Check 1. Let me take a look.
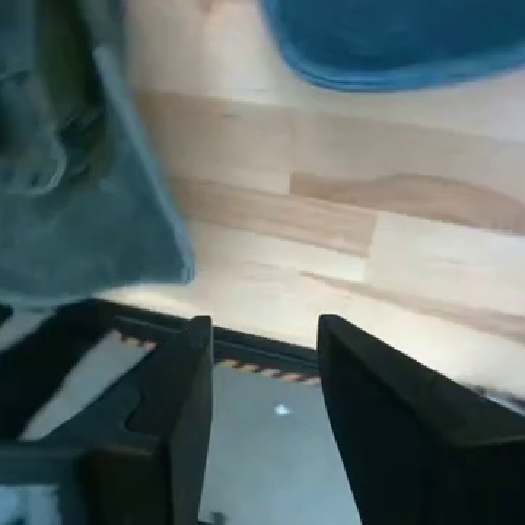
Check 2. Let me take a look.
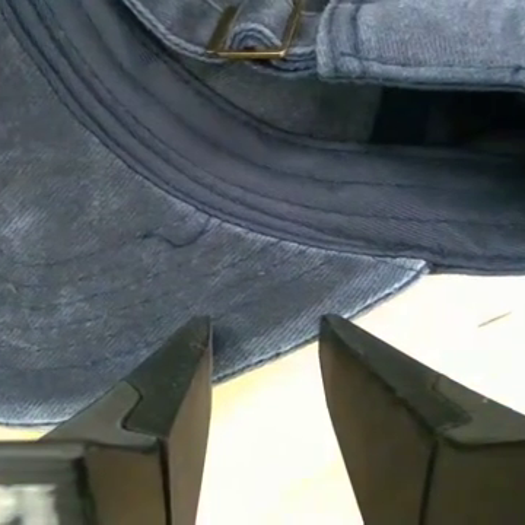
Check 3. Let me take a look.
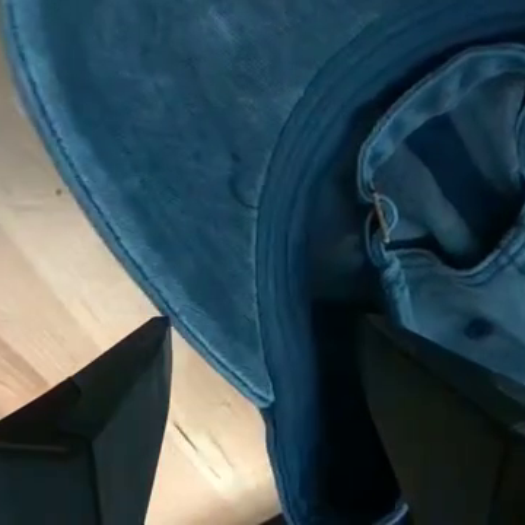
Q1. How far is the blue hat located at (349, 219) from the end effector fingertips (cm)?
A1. The gap is 5.8 cm.

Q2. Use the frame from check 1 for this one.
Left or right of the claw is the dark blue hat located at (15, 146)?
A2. Hmm, left.

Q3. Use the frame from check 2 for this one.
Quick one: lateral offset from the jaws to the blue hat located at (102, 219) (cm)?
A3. Around 4.3 cm to the left.

